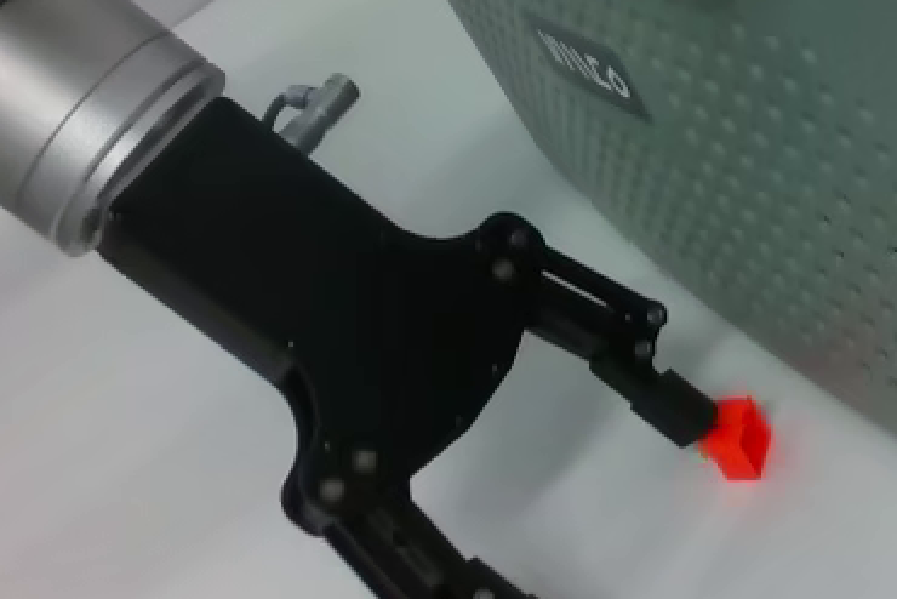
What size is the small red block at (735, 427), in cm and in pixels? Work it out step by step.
Actual size ≈ 2.2 cm
Edge pixels: (735, 396), (735, 481)
Apparent size = 481 - 396 = 85 px
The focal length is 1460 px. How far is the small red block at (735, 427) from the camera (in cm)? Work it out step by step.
Distance from the camera = focal length * actual size / apparent size = 1460 * 2.2 / 85 = 37.8 cm
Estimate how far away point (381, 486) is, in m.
0.310
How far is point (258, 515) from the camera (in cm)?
44.9
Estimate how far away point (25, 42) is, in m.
0.302
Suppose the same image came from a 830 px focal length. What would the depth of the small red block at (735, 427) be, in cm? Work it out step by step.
Distance from the camera = focal length * actual size / apparent size = 830 * 2.2 / 85 = 21.5 cm
